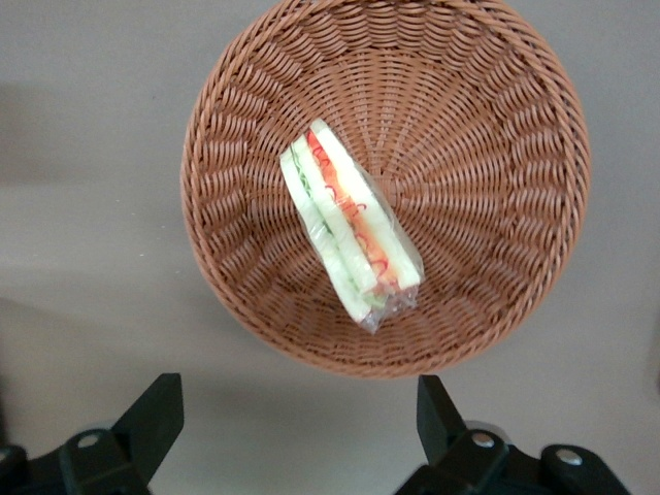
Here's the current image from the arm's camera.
Query: For this photo, is the sandwich located at [351, 232] or point [71, 114] closer to the camera? Reply in plain English.
Result: Should be the sandwich located at [351, 232].
Query: At what distance from the camera does the round reddish-brown basket located at [495, 154] appear? Reply in plain English.
Result: Maybe 31.4 centimetres.
Query: Figure out the depth difference between point [213, 342] and the closer point [255, 131]
Reply in plain English.
Result: The gap is 6.9 centimetres.
Query: Depth reading at point [467, 476]? Reply in plain English.
Result: Around 8.8 centimetres.
Query: What's the camera's distance to point [59, 170]? Reply in plain English.
Result: About 34.9 centimetres.
Query: Work out which of point [546, 458] and point [312, 315] is closer to the camera. Reply in plain English.
Result: I'd say point [546, 458].
Query: How far is the round reddish-brown basket located at [495, 154] to the sandwich located at [351, 232]? Reply in plain English.
Result: Roughly 15.1 centimetres in a straight line.
